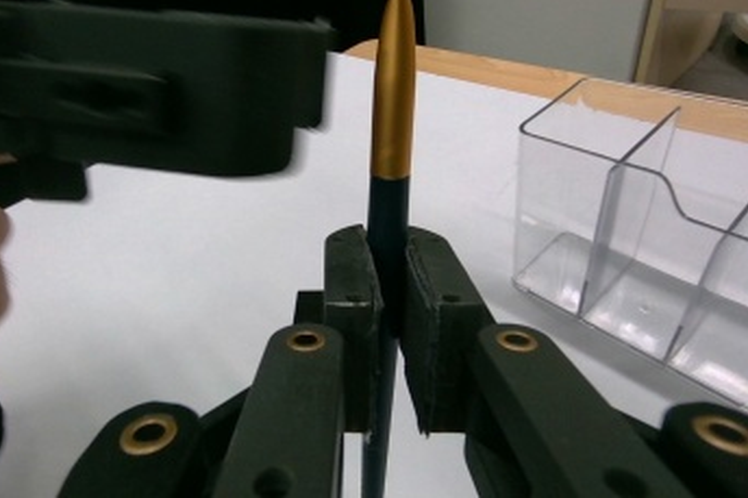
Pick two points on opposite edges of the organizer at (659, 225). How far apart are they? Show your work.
Actual span ≈ 12.2 cm
Opposite edges: (656, 360), (666, 93)
Span in the image = √((666 − 656)² + (360 − 93)²) = 267 px
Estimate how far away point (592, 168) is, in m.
0.187
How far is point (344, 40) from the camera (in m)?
1.448
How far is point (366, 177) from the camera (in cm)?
38.1
